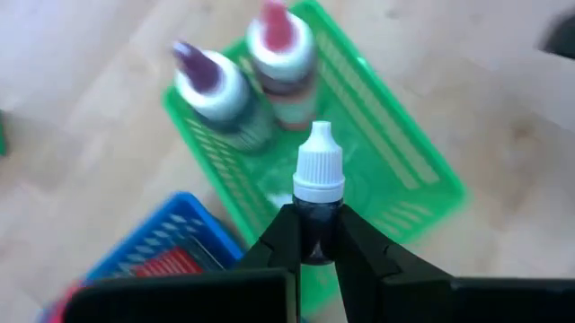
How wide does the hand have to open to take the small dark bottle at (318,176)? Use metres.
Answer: Somewhere near 0.015 m.
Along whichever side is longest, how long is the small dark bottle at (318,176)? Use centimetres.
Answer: Maybe 4.6 cm.
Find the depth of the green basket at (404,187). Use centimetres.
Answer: Approximately 19.8 cm.
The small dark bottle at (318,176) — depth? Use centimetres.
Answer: Close to 8.8 cm.
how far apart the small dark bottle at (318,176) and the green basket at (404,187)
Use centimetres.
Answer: About 13.1 cm apart.
